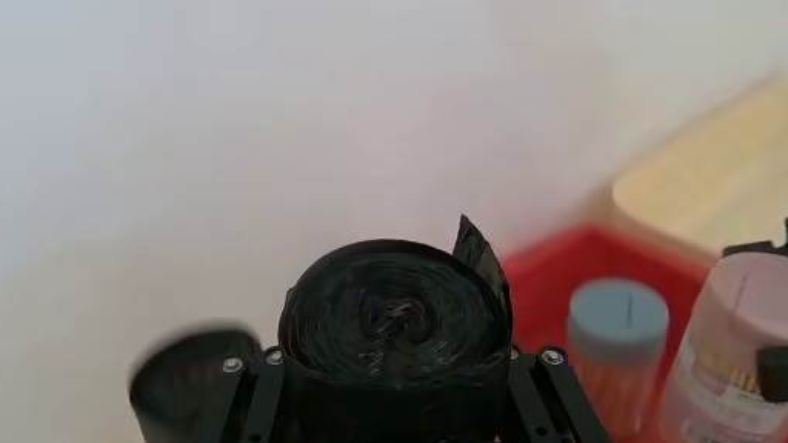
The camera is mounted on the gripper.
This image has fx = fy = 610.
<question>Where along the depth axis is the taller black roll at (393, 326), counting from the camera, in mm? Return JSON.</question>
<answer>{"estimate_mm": 134}</answer>
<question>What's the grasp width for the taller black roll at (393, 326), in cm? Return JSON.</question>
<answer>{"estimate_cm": 5.2}</answer>
